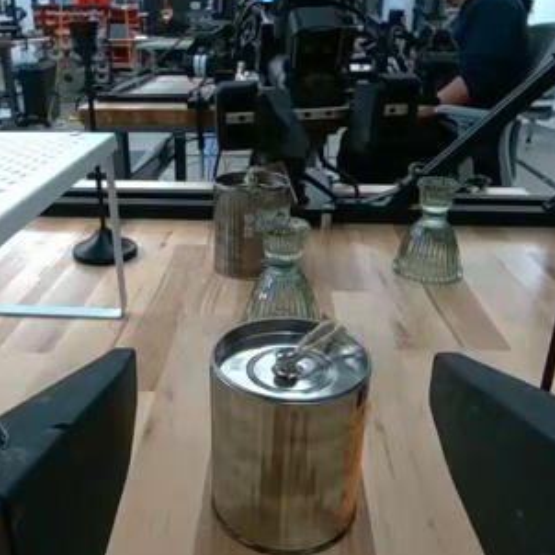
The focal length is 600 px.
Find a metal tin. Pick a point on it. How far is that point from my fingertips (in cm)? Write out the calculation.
Where the fingertips would meet: pixel (290, 390), depth: about 11.0 cm
Metal tin: pixel (285, 432), depth: about 26.1 cm
Ahead = object depth - fingertip depth = 26.1 - 11.0 = 15.1 cm
Right of the fingertips: about 1.2 cm
Down from the fingertips: about 4.5 cm
Straight-line distance = sqrt(ahead^2 + right^2 + down^2) = sqrt(15.1^2 + 1.2^2 + 4.5^2) = 15.8 cm
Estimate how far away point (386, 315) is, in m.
0.485
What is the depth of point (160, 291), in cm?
52.8
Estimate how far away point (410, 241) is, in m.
0.567
